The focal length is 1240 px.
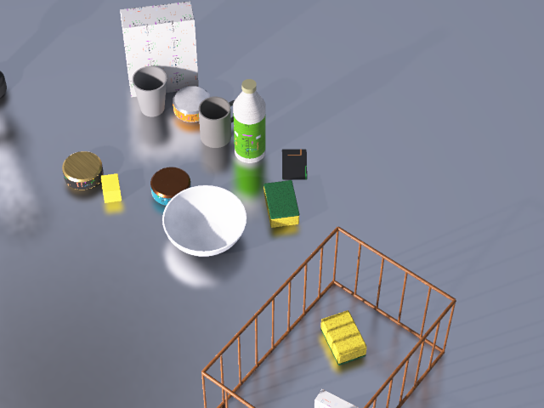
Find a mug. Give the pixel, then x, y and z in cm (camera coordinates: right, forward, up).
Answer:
(215, 121), at (-12.1, 266.2, 17.6)

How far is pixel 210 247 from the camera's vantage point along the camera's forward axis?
100.88 inches

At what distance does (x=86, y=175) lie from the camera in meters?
2.638

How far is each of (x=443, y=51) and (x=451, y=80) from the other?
0.305ft

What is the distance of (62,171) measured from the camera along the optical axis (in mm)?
2689

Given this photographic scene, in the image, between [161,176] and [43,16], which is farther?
[43,16]

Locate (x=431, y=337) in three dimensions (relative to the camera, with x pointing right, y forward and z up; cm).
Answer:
(31.3, 243.9, -26.3)

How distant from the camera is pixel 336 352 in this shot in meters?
2.384

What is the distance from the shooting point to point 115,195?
2.624 m

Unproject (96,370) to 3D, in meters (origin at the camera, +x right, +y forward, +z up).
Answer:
(-0.338, 2.392, -0.320)

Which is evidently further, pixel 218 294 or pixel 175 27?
pixel 175 27

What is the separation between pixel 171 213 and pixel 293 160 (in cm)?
31.2

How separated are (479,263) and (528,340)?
0.653 feet

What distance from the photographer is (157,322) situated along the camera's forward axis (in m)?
2.457

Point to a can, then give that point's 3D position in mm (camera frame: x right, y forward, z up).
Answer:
(168, 184), at (-218, 2625, 42)

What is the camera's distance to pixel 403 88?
2840 mm

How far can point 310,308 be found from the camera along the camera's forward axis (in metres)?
2.472

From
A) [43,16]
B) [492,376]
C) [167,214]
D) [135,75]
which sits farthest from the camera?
[43,16]

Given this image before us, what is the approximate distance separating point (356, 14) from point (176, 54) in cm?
49.8
